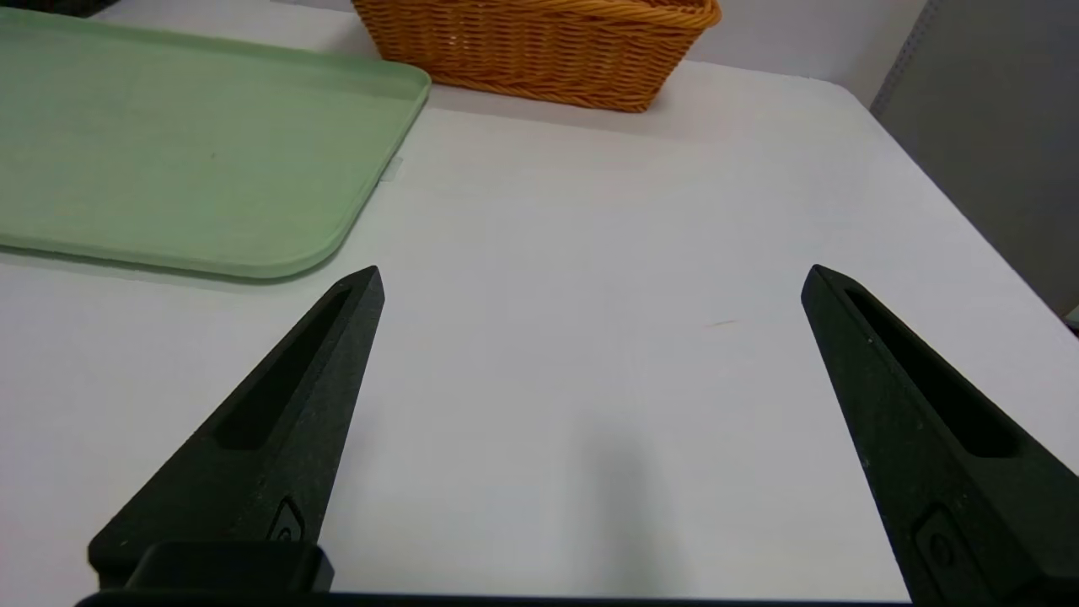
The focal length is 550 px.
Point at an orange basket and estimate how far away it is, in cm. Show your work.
Position in the image: (586, 53)
Endpoints: (382, 56), (683, 56)
Size in the image = 683 - 382 = 301 px
Physical size ≈ 23.7 cm
Distance from the camera = focal length · physical size / size in the image = 550 · 23.7 / 301 = 43.3 cm
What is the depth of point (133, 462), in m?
0.187
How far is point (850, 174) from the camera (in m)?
0.406
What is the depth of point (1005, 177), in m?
0.640
